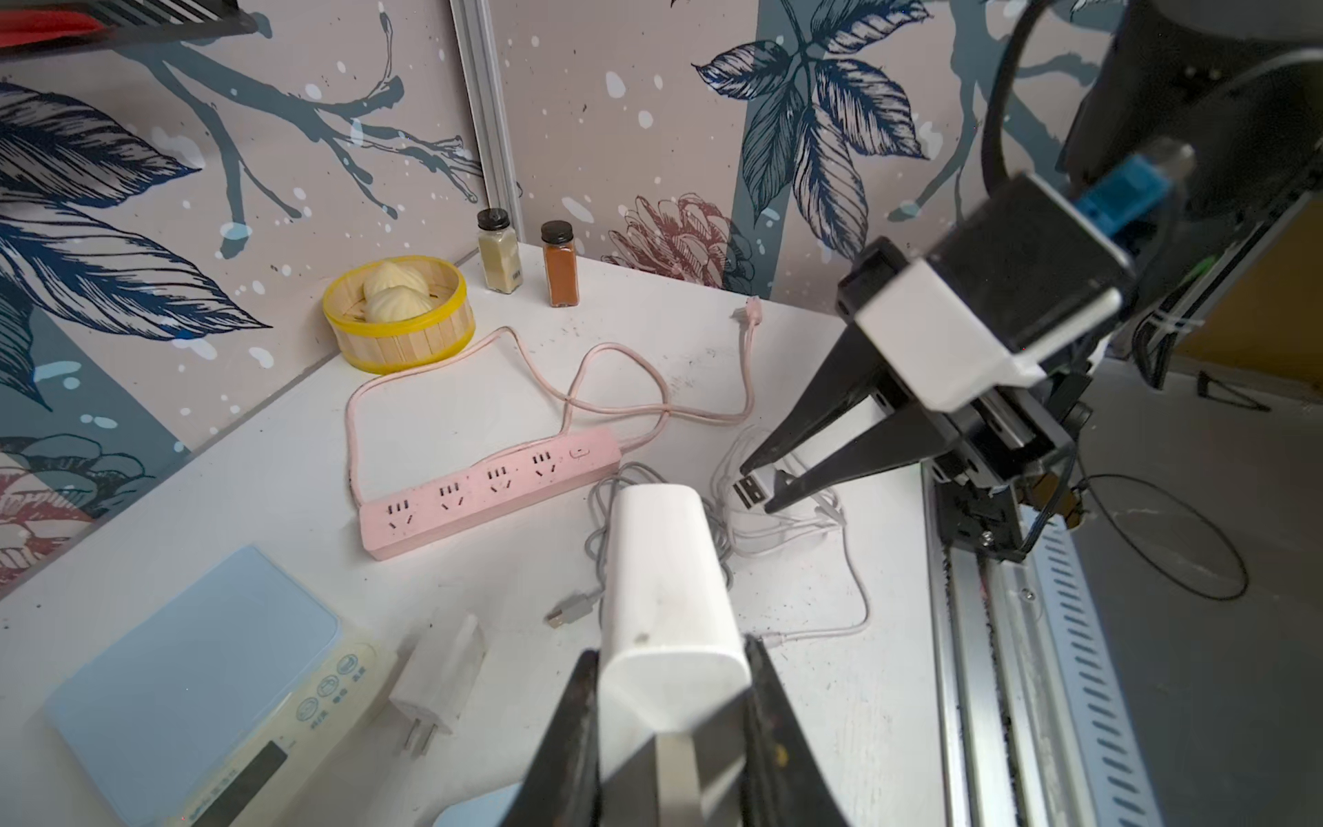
Q: Cutting the print down the middle and keeping only the right piece, would you still have most of the scale at pixel (204, 716)?
A: no
Q: If you rotated this photo by 180 degrees, would the pink power strip be the lower of the two, compared with the charger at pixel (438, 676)?
A: yes
